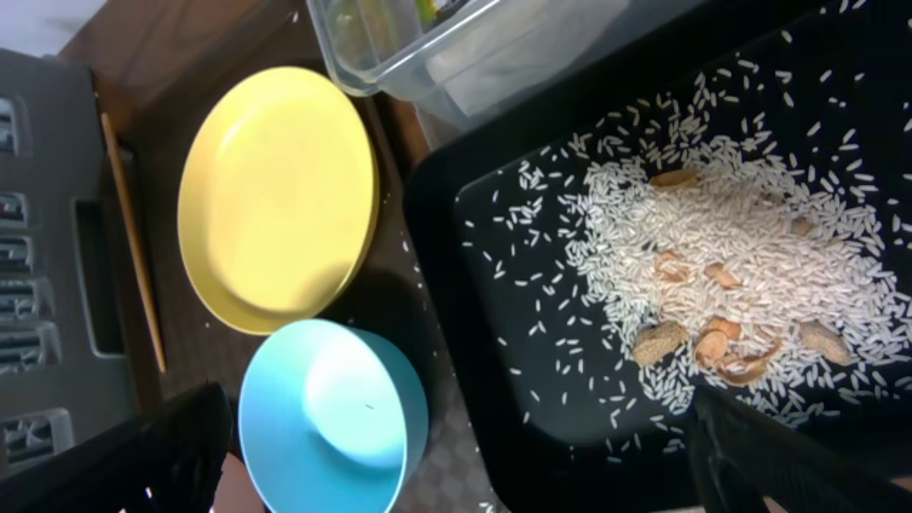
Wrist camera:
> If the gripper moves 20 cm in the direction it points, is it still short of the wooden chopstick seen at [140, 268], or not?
yes
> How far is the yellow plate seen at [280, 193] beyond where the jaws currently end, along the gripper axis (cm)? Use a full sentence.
Along the gripper's pointing direction, the yellow plate seen at [280, 193] lies ahead of the fingertips by 25 cm.
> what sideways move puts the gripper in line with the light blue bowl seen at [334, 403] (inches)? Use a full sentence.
The horizontal offset in the image from the tool tip to the light blue bowl seen at [334, 403] is 3 in left.
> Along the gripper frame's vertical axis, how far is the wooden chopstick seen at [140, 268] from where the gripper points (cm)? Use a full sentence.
The gripper's vertical error to the wooden chopstick seen at [140, 268], expressed in its own frame, is 10 cm down.
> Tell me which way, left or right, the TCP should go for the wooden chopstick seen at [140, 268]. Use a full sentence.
Compared with the jaws, the wooden chopstick seen at [140, 268] is off to the left.
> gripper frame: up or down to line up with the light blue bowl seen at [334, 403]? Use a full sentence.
In the gripper's frame, pointing straight at the light blue bowl seen at [334, 403] requires the gripper to move down.
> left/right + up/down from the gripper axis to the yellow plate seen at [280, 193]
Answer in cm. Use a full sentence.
Aligning the claw with the yellow plate seen at [280, 193] in the tool frame takes 13 cm left and 3 cm down.
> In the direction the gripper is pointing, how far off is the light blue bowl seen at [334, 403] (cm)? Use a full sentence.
Only counting the approach direction, the light blue bowl seen at [334, 403] is forward of the fingertip plane by 16 cm.
